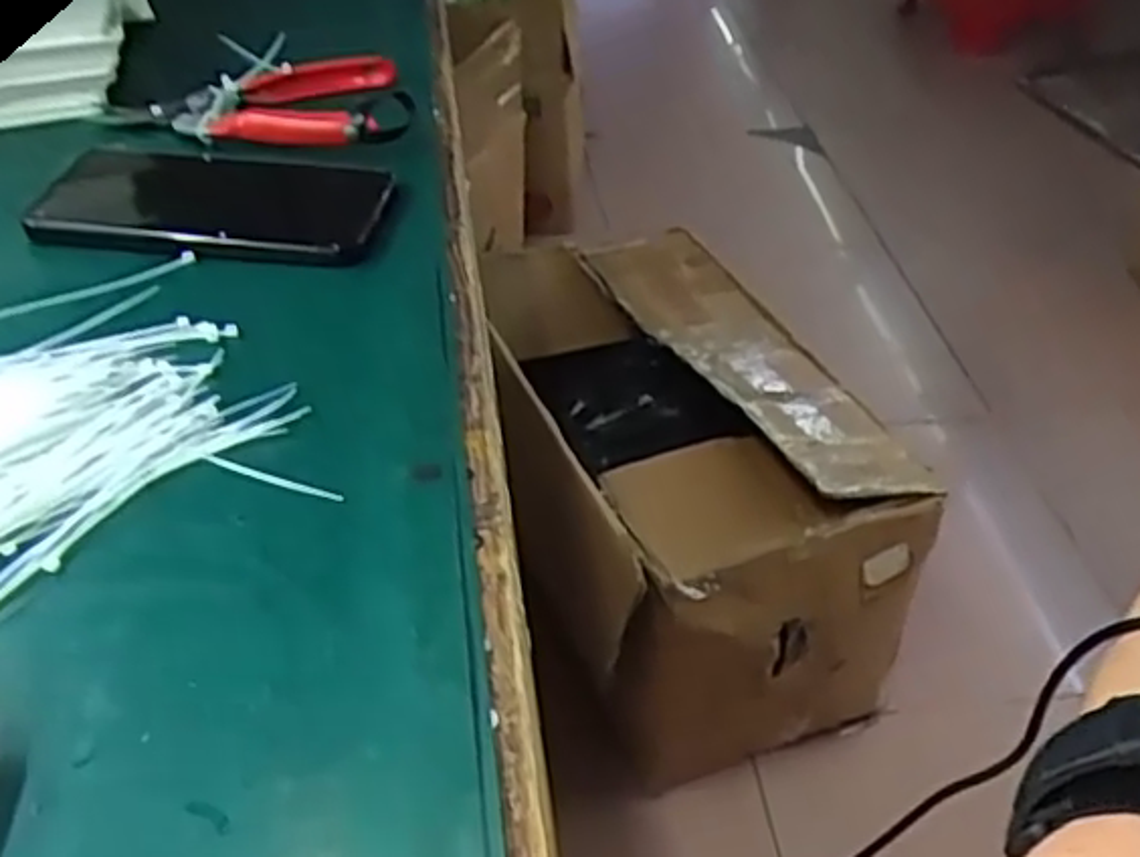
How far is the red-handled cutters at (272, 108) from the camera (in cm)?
59.4
